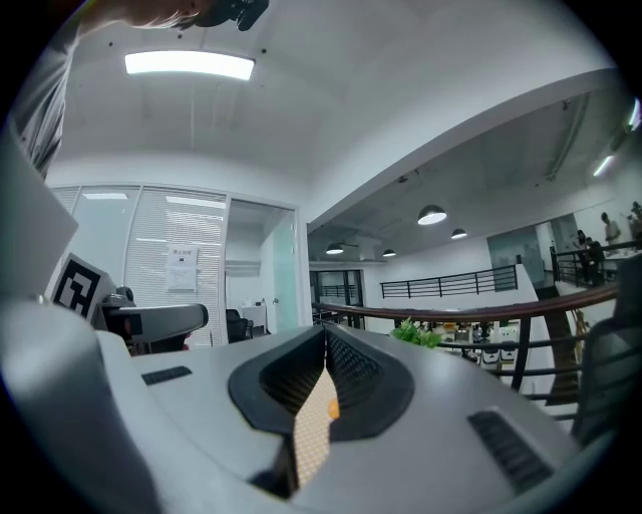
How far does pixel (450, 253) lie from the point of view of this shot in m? 5.00 metres
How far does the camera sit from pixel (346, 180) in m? 1.57 metres
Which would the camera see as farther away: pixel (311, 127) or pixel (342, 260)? Pixel (342, 260)
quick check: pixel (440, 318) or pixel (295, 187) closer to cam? Pixel (440, 318)
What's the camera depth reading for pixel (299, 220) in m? 2.12 metres
